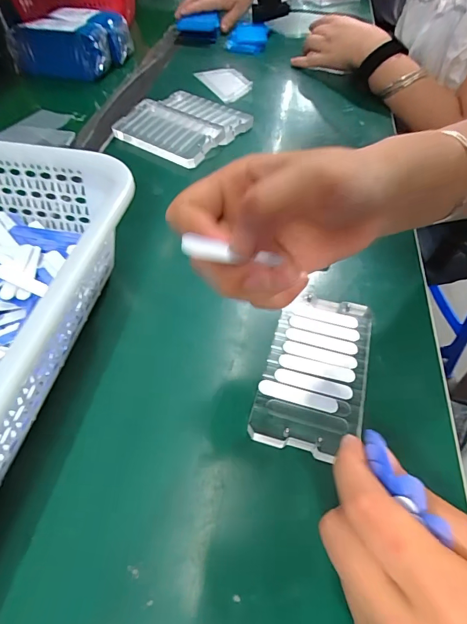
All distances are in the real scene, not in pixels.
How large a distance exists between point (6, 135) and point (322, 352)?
460mm

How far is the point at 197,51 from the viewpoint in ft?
2.086

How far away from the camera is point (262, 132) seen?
486mm

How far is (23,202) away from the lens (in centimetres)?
32.3

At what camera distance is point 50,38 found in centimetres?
54.8

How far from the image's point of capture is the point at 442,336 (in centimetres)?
98.1

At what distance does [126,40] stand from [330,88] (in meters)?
0.324

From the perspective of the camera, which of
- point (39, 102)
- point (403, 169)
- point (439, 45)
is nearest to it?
point (403, 169)

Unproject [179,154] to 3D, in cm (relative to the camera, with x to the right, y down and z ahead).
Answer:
(-5.9, -17.3, 42.8)

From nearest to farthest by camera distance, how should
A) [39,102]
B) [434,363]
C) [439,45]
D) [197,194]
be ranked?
[197,194] → [434,363] → [439,45] → [39,102]

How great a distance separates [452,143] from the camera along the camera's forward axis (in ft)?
0.791

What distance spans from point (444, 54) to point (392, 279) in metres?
0.391

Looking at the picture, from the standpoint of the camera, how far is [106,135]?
46.3cm

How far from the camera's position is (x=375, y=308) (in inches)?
12.28

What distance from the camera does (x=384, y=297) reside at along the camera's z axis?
1.026 feet

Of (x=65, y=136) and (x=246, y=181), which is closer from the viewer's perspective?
(x=246, y=181)

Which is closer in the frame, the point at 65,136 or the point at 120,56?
the point at 65,136

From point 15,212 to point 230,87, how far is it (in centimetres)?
37.6

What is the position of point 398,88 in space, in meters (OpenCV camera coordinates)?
(0.220, -0.297, 0.512)

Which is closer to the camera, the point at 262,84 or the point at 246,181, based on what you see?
the point at 246,181

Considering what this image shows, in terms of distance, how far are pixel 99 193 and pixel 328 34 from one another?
475 millimetres

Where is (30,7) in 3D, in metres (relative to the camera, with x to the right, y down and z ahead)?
(-0.346, -0.521, 0.669)

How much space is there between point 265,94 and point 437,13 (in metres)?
0.263
